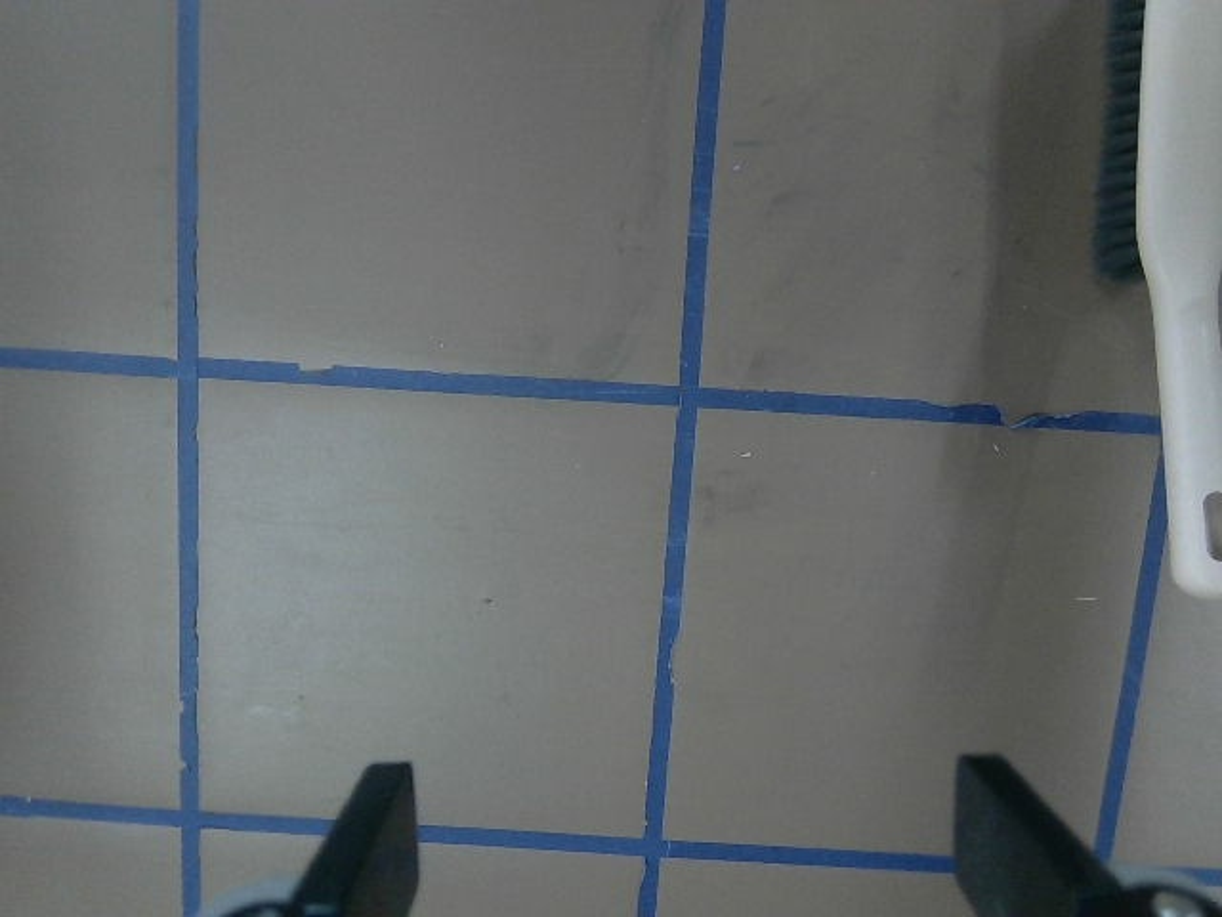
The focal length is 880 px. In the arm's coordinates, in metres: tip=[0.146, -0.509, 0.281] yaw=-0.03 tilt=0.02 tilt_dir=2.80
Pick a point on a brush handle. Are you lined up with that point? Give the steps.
Brush handle: pixel (1180, 39)
Spot straight below the gripper: (649, 525)
Error right in the image ≈ 0.213 m
Error up in the image ≈ 0.206 m
Image right, in the arm's axes = (cos(yaw), sin(yaw)) = (cos(-0.03), sin(-0.03)) = (1.000, -0.030)
Image up, in the arm's axes = (-sin(yaw), cos(yaw)) = (0.030, 1.000)
Move = error right × image right + error up × image up = 0.213 × (1.000, -0.030) + 0.206 × (0.030, 1.000) = (0.219, 0.200) m
Target = tip + move = (0.146, -0.509) + (0.219, 0.200) = (0.365, -0.309) m
Length of the move = √(0.219² + 0.200²) = 0.297 m
Lined up (within 0.02 m)? 0.297 ≥ 0.02, so no
